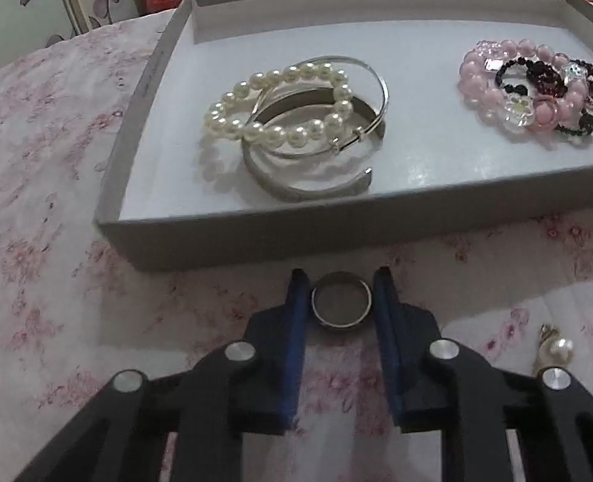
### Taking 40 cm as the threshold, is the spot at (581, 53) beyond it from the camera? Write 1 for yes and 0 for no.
0

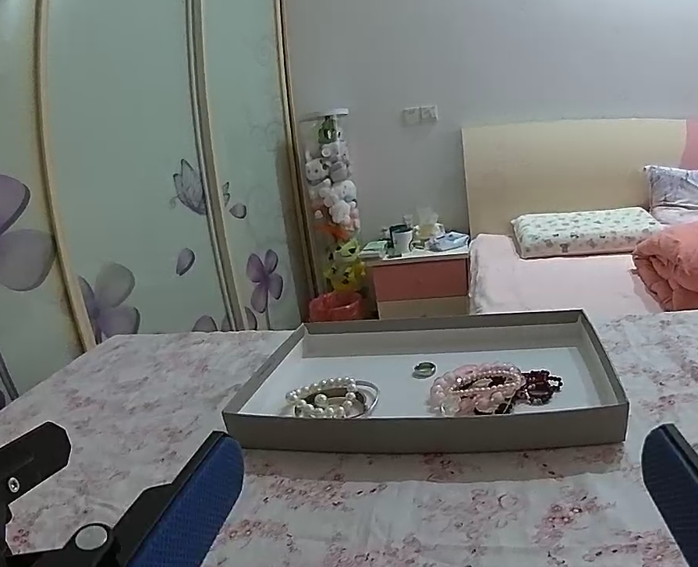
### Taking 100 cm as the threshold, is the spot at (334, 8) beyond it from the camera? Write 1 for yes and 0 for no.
1

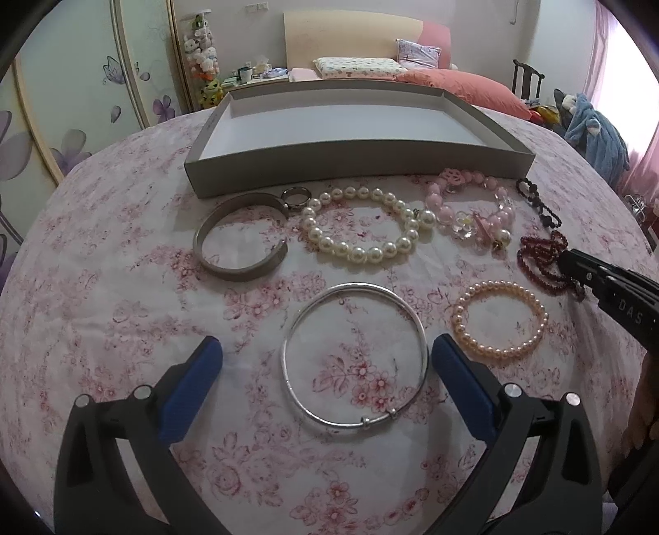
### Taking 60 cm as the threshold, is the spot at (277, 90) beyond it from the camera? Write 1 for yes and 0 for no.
0

